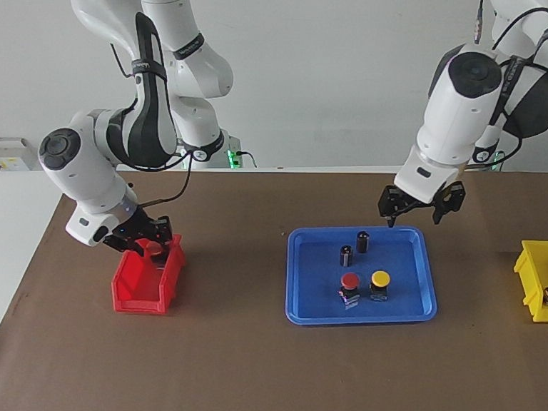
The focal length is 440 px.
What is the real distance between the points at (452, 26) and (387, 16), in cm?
23.6
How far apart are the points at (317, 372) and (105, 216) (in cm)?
49.9
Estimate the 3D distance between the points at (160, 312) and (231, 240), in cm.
24.7
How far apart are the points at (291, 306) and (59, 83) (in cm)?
141.0
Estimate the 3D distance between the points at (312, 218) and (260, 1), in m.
0.83
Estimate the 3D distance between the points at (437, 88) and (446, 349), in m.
0.57
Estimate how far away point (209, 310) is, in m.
0.98
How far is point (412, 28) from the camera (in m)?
1.55
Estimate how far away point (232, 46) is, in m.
1.57
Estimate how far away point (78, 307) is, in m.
0.98
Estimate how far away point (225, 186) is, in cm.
120.7
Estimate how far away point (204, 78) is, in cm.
108.4
